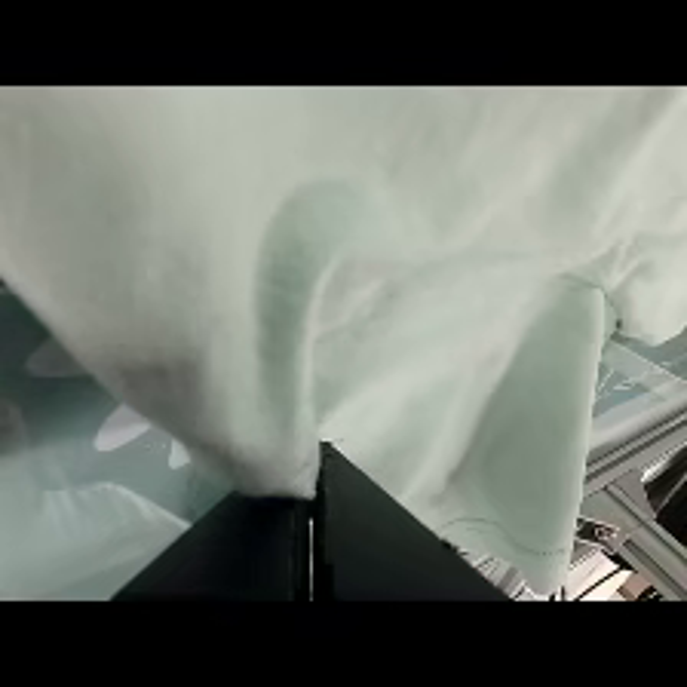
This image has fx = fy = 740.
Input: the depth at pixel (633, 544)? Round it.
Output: 16 inches
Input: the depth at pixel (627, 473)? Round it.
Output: 17 inches
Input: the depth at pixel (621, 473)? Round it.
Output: 17 inches
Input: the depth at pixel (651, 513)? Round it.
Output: 16 inches
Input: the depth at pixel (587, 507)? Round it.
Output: 16 inches
